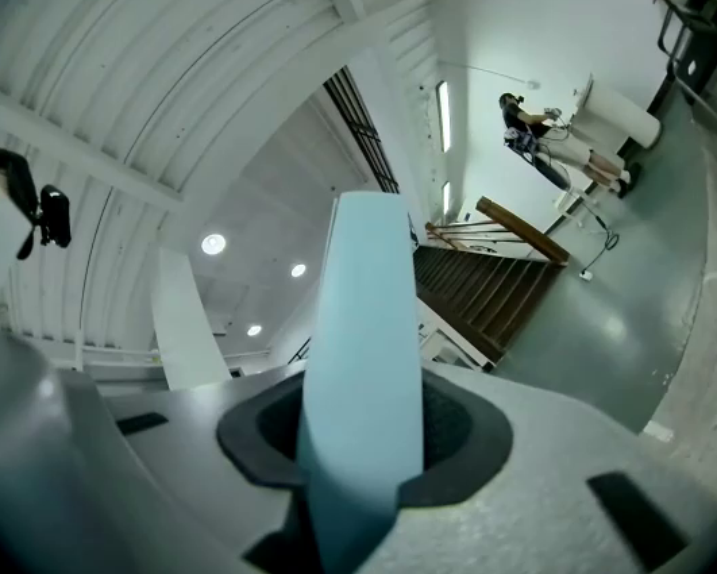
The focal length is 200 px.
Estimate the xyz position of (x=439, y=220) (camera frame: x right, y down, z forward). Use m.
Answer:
(2.136, -1.707, 4.899)

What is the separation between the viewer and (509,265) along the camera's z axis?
8.137 ft

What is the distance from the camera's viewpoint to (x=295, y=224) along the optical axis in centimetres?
644.5

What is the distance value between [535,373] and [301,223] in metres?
6.916

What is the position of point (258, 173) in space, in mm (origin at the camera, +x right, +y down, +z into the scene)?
(-2725, -2959, 4614)

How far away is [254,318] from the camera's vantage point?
7541mm

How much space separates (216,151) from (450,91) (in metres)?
3.103

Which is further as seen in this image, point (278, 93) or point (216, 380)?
point (278, 93)

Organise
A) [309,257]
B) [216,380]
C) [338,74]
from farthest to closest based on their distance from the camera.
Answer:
[309,257] > [338,74] > [216,380]

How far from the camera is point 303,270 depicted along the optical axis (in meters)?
7.134

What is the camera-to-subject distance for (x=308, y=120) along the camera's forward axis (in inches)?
174.32

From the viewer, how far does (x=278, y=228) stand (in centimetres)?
611.9

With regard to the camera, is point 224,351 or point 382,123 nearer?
point 382,123

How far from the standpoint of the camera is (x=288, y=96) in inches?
40.91

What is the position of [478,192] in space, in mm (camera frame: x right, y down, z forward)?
(2554, -1943, 3592)

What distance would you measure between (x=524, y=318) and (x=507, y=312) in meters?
0.241

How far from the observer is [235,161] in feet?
3.848

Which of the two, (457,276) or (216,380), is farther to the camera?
(457,276)

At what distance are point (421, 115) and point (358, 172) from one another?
5.084 metres

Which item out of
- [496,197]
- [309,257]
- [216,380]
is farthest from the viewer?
[309,257]

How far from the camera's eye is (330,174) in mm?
6147

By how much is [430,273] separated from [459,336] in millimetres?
2705

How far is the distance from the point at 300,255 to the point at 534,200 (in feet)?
23.131
